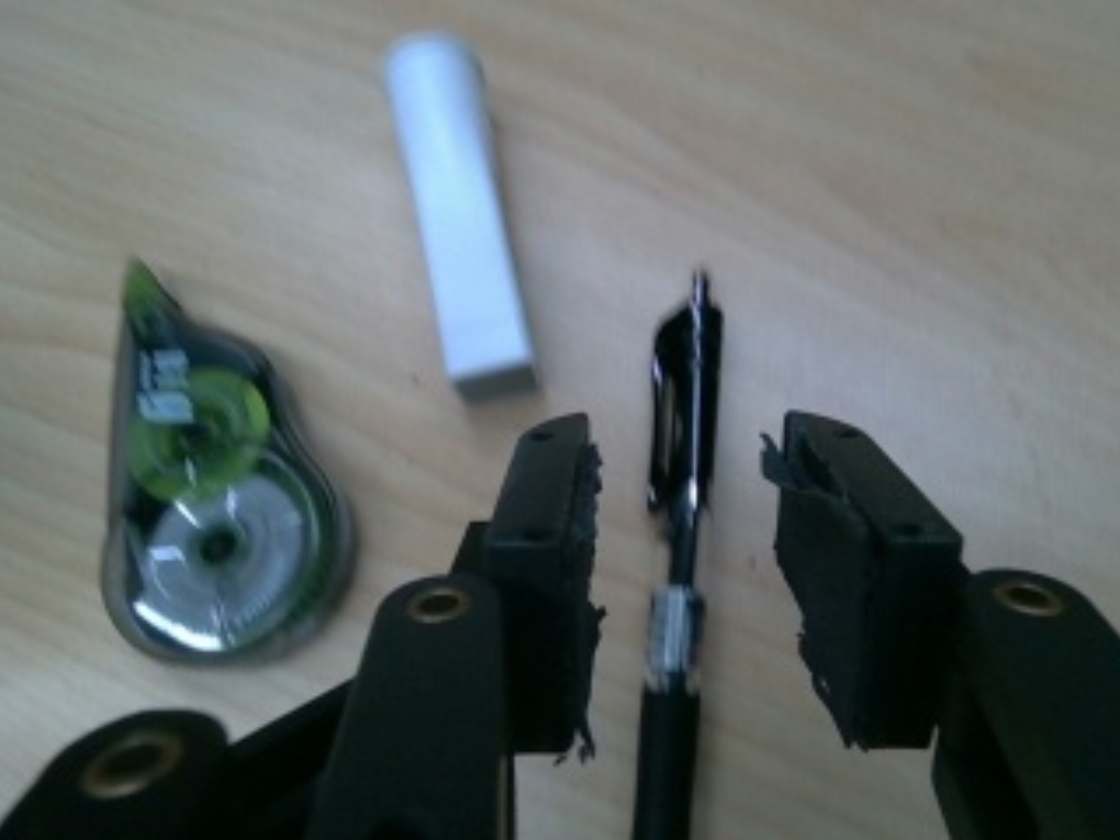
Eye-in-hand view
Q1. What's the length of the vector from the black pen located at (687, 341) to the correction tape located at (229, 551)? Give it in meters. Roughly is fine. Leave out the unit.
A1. 0.11

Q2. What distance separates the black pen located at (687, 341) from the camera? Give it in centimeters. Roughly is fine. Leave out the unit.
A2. 18

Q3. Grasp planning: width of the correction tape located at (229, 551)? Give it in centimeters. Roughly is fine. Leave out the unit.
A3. 5

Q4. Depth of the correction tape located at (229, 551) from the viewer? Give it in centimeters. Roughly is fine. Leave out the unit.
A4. 16

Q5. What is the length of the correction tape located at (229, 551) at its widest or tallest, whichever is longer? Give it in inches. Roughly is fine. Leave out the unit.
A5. 3

